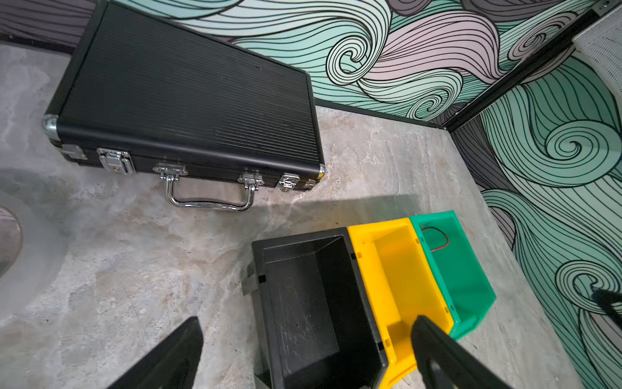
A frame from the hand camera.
### If the green bin at (461,278) stays put, does the black case at (163,93) need a nudge closer to the camera or farther from the camera to meet it?
[A] closer
[B] farther
B

### Gripper to the right of the yellow bin at (402,289)?
[A] Yes
[B] No
B

### If the robot picked up the black case at (163,93), which horizontal direction would it need to carry it to reach the yellow bin at (402,289)?
[A] left
[B] right
B

### Which side of the black bin at (320,342) are the jaws on in the picture, left or right?
[A] right
[B] left
B

### Left or right: which way does the black bin at (320,342) travel to reach the green bin at (461,278) in this shot?
[A] left
[B] right
B

### Which direction in the image, down or up, should the black bin at (320,342) be moved toward the green bin at (461,278)?
[A] up
[B] down
A

### Starting from the black case at (163,93), which way in the image do you go to reach the yellow bin at (402,289): up or down?
[A] up
[B] down
B

